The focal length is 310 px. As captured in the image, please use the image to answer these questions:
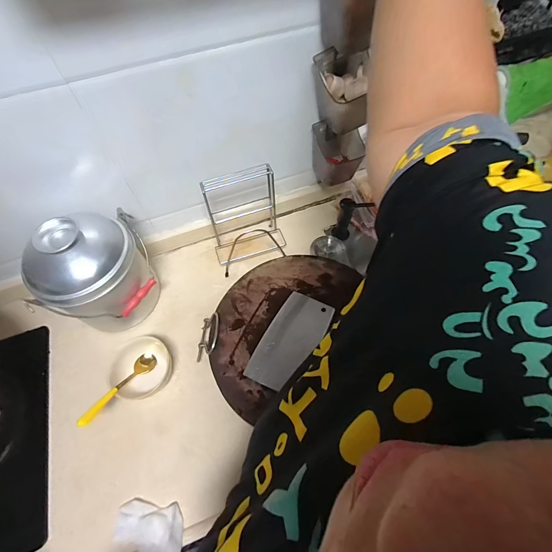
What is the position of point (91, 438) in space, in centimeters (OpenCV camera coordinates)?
(-34.4, 30.4, 57.2)

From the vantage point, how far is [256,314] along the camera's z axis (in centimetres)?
64.0

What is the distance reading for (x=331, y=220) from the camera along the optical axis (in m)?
0.821

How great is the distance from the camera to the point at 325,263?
694 mm

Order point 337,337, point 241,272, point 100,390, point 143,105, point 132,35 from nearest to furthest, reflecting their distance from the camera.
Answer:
1. point 337,337
2. point 132,35
3. point 143,105
4. point 100,390
5. point 241,272

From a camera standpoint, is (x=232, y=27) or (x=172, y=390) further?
(x=172, y=390)

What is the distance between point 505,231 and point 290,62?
1.788 ft

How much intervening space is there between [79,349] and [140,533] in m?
0.375

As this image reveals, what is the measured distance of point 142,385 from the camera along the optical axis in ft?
1.961

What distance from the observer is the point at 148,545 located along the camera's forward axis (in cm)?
48.9

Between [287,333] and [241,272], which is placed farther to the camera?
[241,272]

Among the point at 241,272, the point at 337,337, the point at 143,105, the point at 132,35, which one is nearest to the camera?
the point at 337,337

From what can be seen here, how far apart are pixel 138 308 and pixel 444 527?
0.719 metres

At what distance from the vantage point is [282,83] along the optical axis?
0.594m

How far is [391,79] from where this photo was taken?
271 millimetres

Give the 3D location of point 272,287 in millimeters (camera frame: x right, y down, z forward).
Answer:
(-8, 24, 671)

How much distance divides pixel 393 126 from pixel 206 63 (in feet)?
1.300

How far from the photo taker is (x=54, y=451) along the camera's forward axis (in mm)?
574

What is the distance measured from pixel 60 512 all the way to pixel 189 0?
2.781 feet

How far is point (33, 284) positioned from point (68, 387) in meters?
0.238

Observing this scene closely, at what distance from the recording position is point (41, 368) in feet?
2.138

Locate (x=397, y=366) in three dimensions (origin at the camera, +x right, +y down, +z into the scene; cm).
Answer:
(7.5, 5.6, 18.9)

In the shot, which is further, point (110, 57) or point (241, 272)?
point (241, 272)
